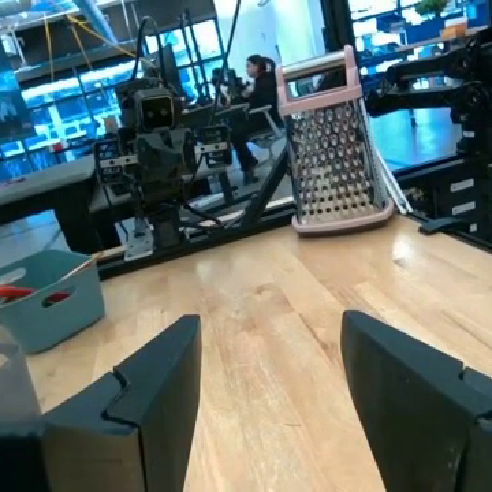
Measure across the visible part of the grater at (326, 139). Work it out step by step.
Actual size ≈ 25.4 cm
Endpoints: (303, 61), (354, 228)
Size in pixels = sqrt((354 - 303)^2 + (228 - 61)^2) = 175 px
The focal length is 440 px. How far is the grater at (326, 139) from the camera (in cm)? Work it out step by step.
Depth = focal length * actual size / size in pixels = 440 * 25.4 / 175 = 63.9 cm
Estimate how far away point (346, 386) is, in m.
0.366
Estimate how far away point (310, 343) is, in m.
0.434
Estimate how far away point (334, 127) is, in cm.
64.4
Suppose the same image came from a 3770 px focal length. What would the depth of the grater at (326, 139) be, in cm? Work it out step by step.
Depth = focal length * actual size / size in pixels = 3770 * 25.4 / 175 = 547.2 cm
